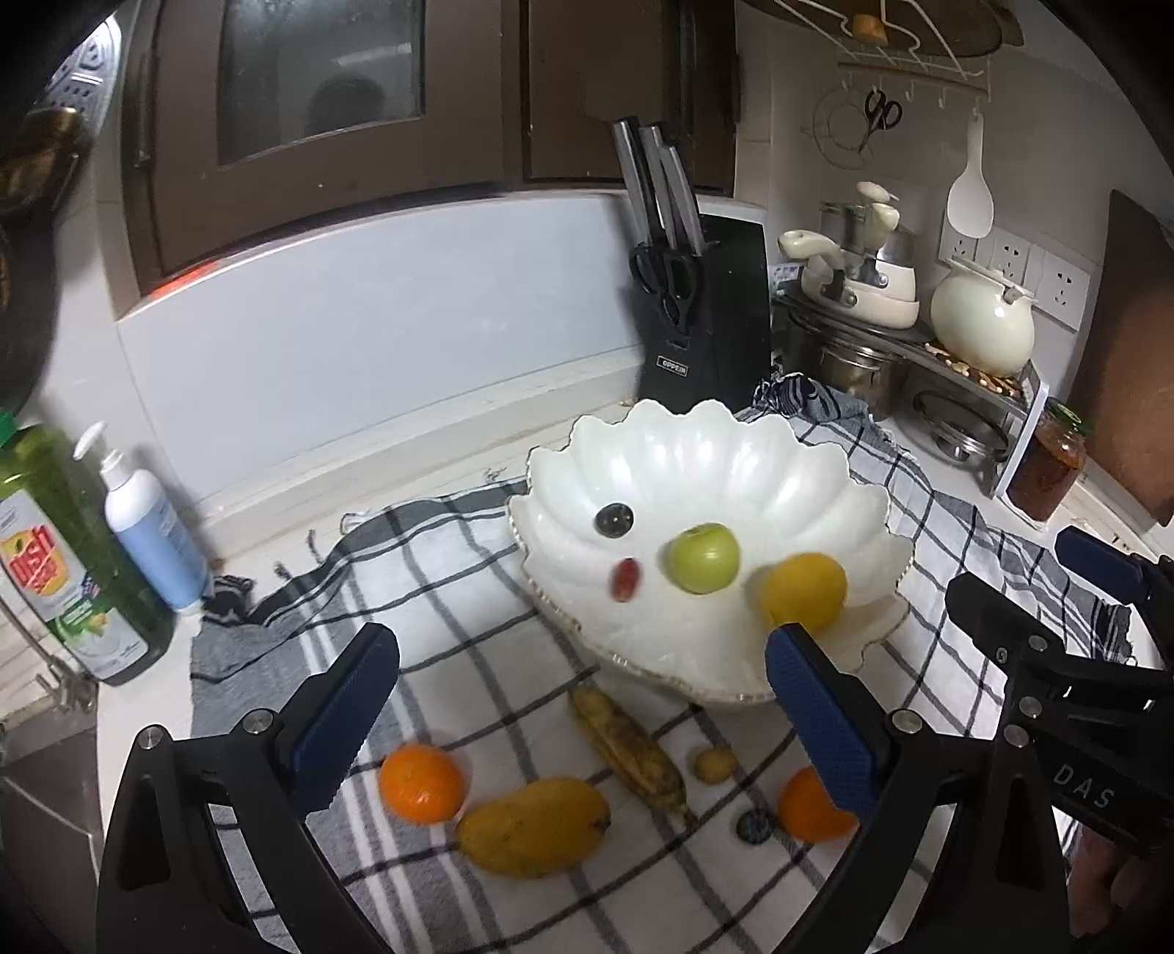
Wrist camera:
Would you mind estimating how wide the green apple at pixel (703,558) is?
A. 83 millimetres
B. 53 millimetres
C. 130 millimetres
B
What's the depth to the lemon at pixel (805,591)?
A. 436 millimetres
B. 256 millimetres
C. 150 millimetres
B
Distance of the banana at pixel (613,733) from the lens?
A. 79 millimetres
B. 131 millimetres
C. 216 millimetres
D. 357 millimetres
C
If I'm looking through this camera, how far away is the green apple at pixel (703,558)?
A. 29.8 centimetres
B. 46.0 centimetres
A
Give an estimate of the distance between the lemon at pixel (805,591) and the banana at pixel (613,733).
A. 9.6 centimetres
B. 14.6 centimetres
B
